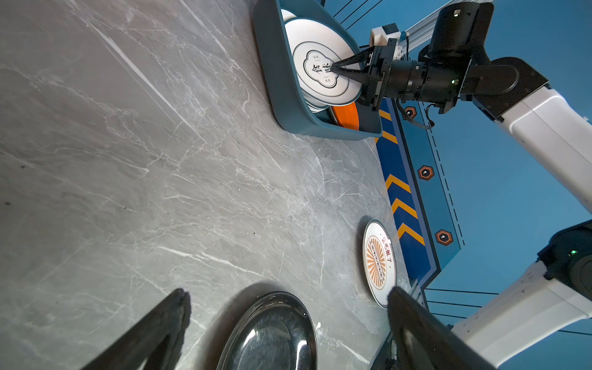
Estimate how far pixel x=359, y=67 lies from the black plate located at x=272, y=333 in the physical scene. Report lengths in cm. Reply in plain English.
The estimated distance from pixel x=359, y=67 to the black plate located at x=272, y=333 is 42.0 centimeters.
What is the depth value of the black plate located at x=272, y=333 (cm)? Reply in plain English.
The camera sees the black plate located at x=272, y=333 at a depth of 24.9 centimeters.
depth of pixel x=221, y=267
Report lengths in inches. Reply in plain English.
The distance from the camera to pixel x=221, y=267 is 8.8 inches.
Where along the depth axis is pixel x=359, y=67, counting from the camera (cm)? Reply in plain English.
The depth of pixel x=359, y=67 is 38.3 centimeters.
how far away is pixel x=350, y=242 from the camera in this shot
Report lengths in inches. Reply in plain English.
The depth of pixel x=350, y=242 is 17.0 inches.
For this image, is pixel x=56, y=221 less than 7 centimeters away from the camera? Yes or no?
No
